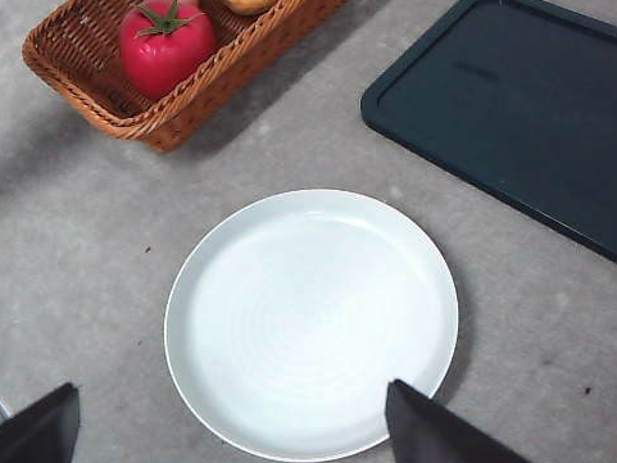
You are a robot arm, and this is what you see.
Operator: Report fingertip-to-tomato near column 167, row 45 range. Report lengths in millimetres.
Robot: 404 millimeters
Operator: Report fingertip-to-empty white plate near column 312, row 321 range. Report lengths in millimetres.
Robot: 257 millimeters
